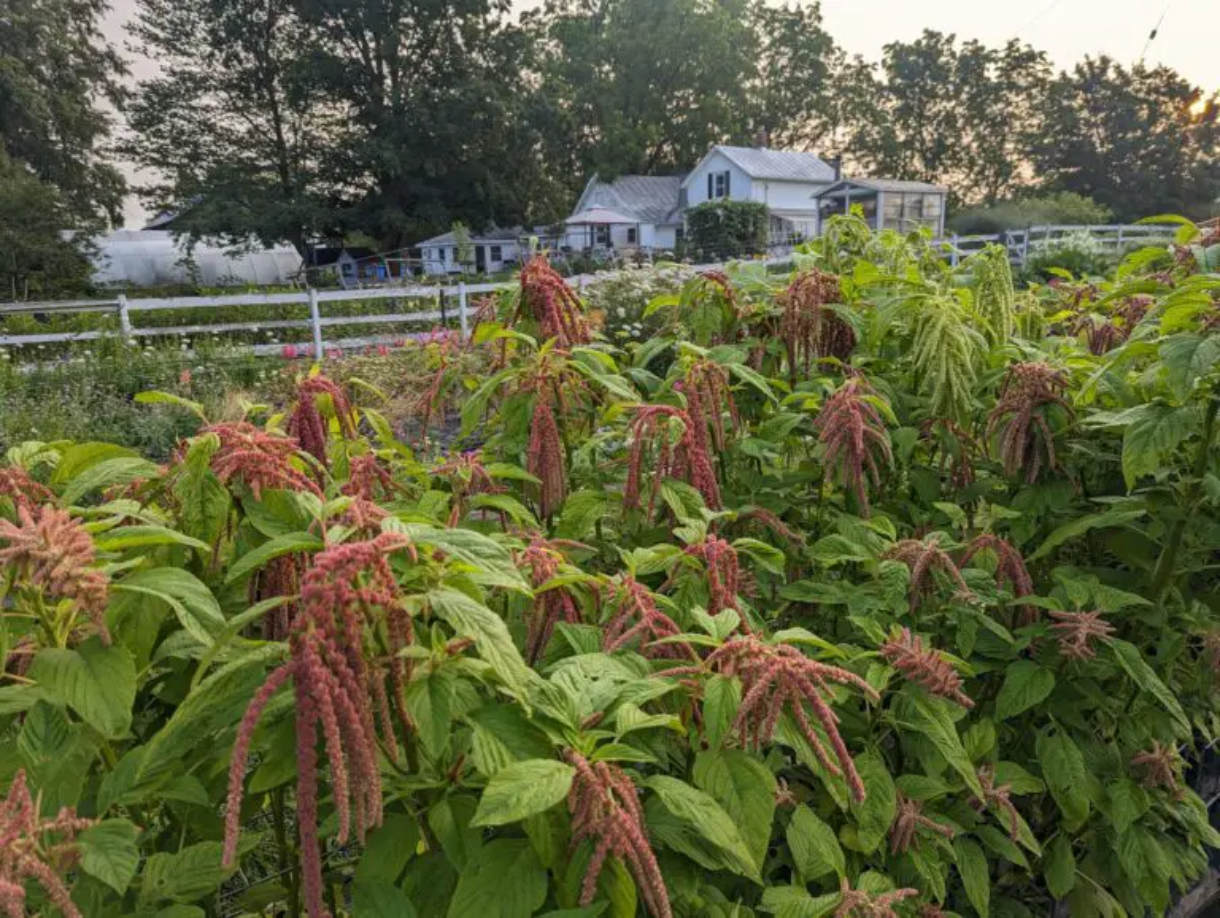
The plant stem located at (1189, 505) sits 1.56 m from the camera.
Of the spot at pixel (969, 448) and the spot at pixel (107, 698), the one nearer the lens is the spot at pixel (107, 698).
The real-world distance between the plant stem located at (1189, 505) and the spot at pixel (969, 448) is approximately 0.34 m.
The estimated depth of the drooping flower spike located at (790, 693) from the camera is 1.38 m.
